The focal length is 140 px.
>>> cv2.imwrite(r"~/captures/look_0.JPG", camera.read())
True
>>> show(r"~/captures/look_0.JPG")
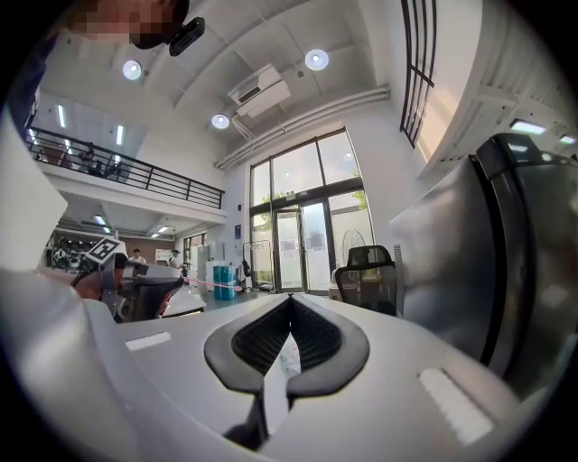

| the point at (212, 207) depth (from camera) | 426 centimetres. |
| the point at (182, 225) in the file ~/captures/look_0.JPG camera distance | 521 centimetres. |
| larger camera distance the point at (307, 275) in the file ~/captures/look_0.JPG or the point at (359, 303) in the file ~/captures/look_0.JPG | The point at (307, 275) in the file ~/captures/look_0.JPG. |
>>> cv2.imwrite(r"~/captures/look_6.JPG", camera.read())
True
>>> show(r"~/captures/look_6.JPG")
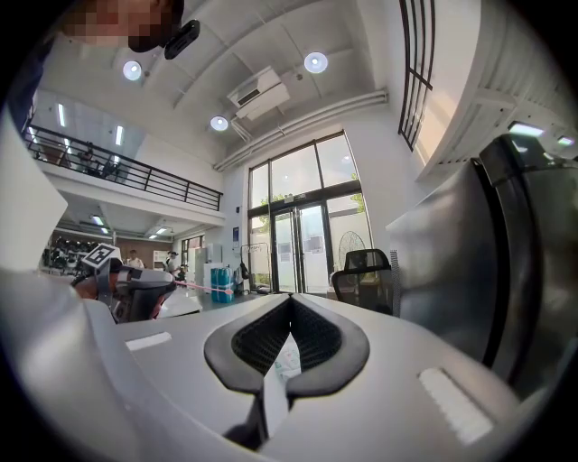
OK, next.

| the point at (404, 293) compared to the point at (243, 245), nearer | The point at (404, 293). |
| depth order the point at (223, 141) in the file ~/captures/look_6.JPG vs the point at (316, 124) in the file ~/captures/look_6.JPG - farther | The point at (223, 141) in the file ~/captures/look_6.JPG. |
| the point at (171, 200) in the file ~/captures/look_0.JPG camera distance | 317 centimetres. |
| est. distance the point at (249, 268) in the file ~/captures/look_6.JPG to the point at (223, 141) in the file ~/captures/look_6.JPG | 501 centimetres. |
